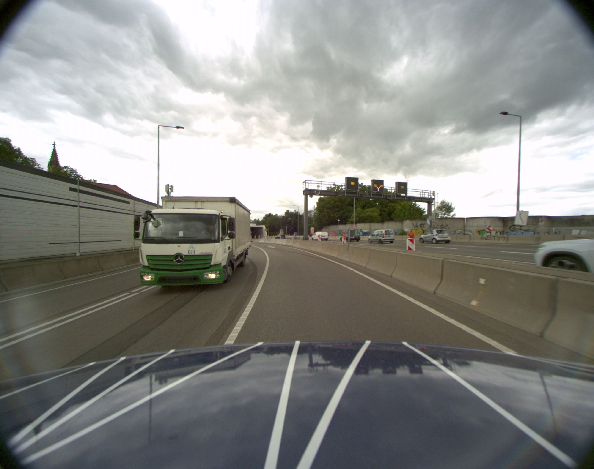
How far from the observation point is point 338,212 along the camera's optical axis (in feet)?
213

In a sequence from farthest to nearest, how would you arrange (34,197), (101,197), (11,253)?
(101,197) > (34,197) > (11,253)

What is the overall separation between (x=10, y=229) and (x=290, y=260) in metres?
12.3

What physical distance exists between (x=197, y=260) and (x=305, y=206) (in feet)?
60.9

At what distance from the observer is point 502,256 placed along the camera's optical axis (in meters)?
11.4

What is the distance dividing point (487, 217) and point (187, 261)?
130ft

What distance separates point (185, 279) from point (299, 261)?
755 centimetres

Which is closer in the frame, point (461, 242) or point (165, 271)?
point (165, 271)

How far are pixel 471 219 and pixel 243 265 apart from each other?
119 feet

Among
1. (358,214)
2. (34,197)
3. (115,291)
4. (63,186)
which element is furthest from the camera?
(358,214)

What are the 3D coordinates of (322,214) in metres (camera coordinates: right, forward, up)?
(7.45, 64.33, 6.78)

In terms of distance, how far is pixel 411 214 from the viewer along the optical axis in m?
46.1

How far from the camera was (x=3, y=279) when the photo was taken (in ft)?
23.7

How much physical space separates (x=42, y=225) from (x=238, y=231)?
9.54 metres

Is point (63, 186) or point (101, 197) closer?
point (63, 186)

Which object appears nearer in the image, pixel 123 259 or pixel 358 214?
pixel 123 259

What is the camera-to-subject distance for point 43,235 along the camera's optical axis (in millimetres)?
9687

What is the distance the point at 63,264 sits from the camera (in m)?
9.30

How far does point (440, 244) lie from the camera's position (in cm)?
2169

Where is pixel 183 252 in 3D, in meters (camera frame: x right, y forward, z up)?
(-3.20, 5.83, -0.45)

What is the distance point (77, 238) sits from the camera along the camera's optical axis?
37.4 ft

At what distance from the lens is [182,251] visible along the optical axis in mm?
5823

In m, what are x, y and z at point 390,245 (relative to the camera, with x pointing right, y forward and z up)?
(10.04, 22.64, -0.96)
